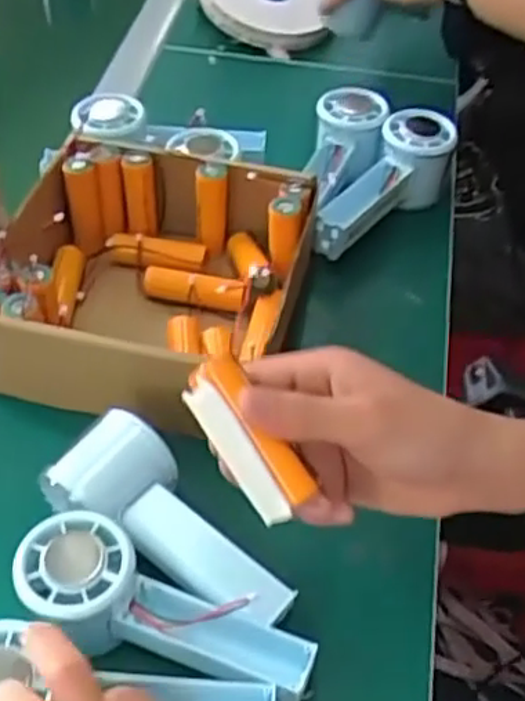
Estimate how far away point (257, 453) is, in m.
0.33
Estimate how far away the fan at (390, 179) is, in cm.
61.9
